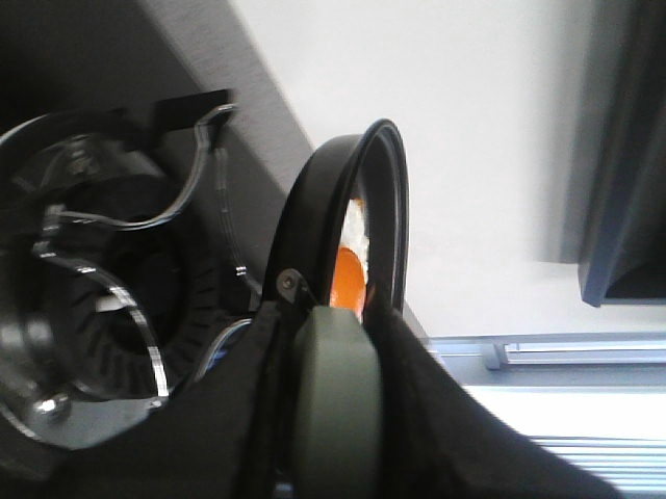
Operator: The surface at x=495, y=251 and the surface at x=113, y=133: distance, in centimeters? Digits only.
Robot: 61.6
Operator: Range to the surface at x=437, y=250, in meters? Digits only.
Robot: 0.764
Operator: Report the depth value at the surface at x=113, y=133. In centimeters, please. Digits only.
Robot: 27.3
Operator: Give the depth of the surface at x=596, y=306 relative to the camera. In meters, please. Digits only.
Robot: 0.804
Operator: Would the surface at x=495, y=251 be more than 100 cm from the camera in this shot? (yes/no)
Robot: No
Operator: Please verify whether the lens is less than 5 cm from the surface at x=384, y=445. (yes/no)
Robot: No
